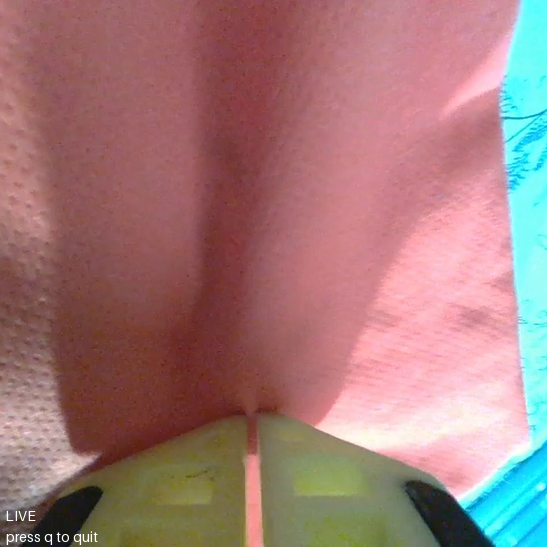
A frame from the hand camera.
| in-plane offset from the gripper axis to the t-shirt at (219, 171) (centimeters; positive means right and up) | (-1, +5) |
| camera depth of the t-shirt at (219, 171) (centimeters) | 8 |
